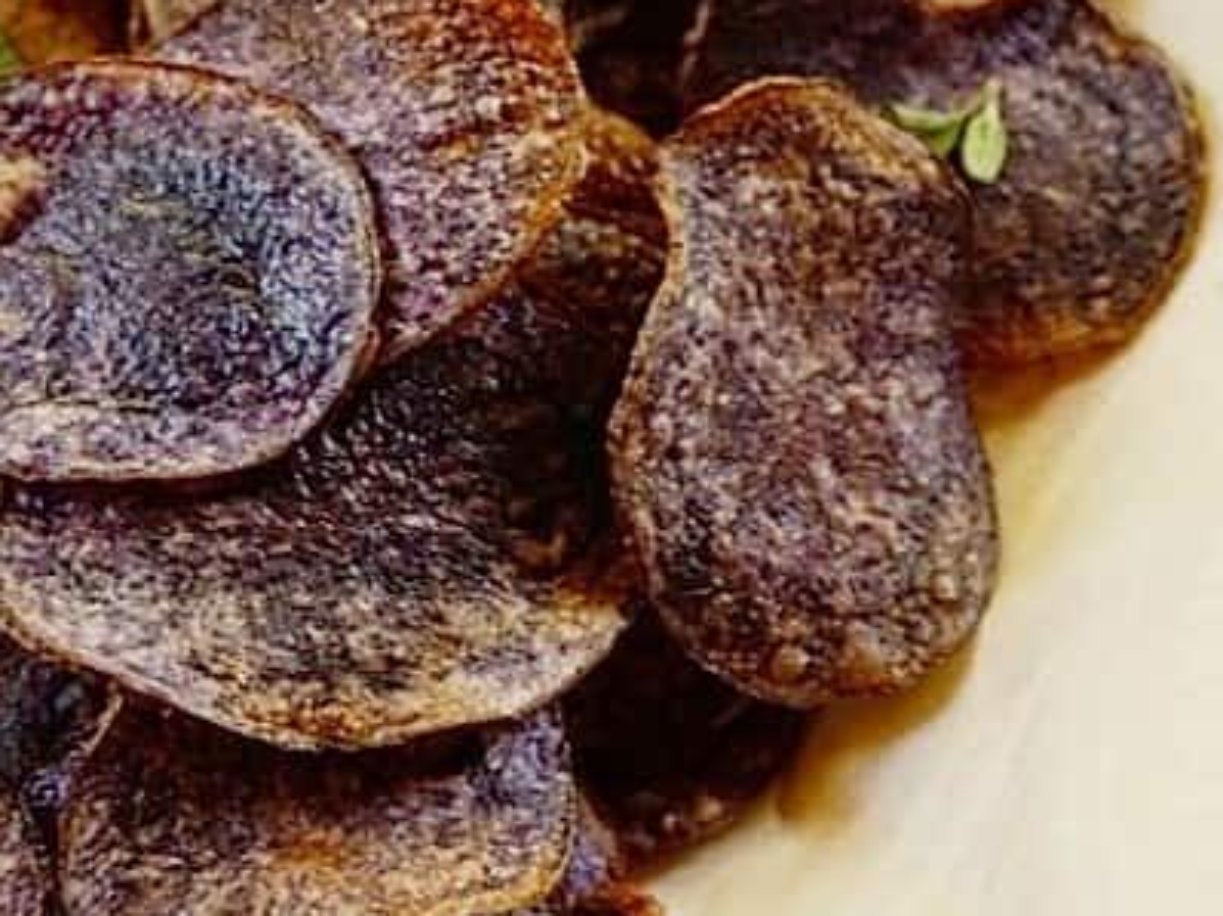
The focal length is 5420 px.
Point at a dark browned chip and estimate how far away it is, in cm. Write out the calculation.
Position in the image: (344, 559)
Opposite edges: (13, 626), (608, 503)
Span in pixels = √((608 − 13)² + (626 − 503)²) = 608 px
Real span ≈ 5.0 cm
Depth = focal length × real span ÷ span in pixels = 5420 × 5.0 ÷ 608 = 44.6 cm
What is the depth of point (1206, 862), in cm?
45.1
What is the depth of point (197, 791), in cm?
44.6
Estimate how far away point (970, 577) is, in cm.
46.5
